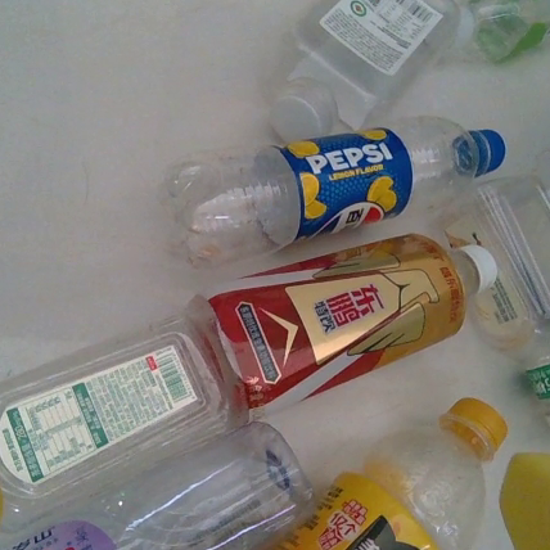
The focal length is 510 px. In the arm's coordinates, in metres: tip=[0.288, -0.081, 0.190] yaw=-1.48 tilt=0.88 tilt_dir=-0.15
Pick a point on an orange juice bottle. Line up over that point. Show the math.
Orange juice bottle: at (383, 531)
Going straight down, the gripper lands at: (162, 493)
Error right in the picture ≈ 0.093 m
Error up in the picture ≈ -0.015 m
Picture right, in the arm's axes = (cos(yaw), sin(yaw)) = (cos(-1.48), sin(-1.48)) = (0.091, -0.996)
Picture up, in the arm's axes = (-sin(yaw), cos(yaw)) = (0.996, 0.091)
Move = error right × picture right + error up × picture up = 0.093 × (0.091, -0.996) + (-0.015) × (0.996, 0.091) = (-0.006, -0.094) m
New position = tip + move = (0.288, -0.081) + (-0.006, -0.094) = (0.282, -0.175) m
Distance to move = √((-0.006)² + (-0.094)²) = 0.094 m
Lined up already (within 0.02 m)? 0.094 ≥ 0.02, so no
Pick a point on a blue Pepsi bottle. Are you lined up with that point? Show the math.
Blue Pepsi bottle: at (345, 184)
Going straight down, the gripper lands at: (162, 493)
Error right in the picture ≈ 0.089 m
Error up in the picture ≈ 0.157 m
Picture right, in the arm's axes = (cos(yaw), sin(yaw)) = (cos(-1.48), sin(-1.48)) = (0.091, -0.996)
Picture up, in the arm's axes = (-sin(yaw), cos(yaw)) = (0.996, 0.091)
Move = error right × picture right + error up × picture up = 0.089 × (0.091, -0.996) + 0.157 × (0.996, 0.091) = (0.164, -0.074) m
New position = tip + move = (0.288, -0.081) + (0.164, -0.074) = (0.452, -0.155) m
Distance to move = √(0.164² + (-0.074)²) = 0.180 m
Lined up (within 0.02 m)? 0.180 ≥ 0.02, so no
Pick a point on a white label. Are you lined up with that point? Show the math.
White label: at (94, 415)
Going straight down, the gripper lands at: (162, 493)
Error right in the picture ≈ -0.031 m
Error up in the picture ≈ 0.029 m
Picture right, in the arm's axes = (cos(yaw), sin(yaw)) = (cos(-1.48), sin(-1.48)) = (0.091, -0.996)
Picture up, in the arm's axes = (-sin(yaw), cos(yaw)) = (0.996, 0.091)
Move = error right × picture right + error up × picture up = -0.031 × (0.091, -0.996) + 0.029 × (0.996, 0.091) = (0.026, 0.034) m
New position = tip + move = (0.288, -0.081) + (0.026, 0.034) = (0.314, -0.047) m
Distance to move = √(0.026² + 0.034²) = 0.043 m
Lined up (within 0.02 m)? 0.043 ≥ 0.02, so no
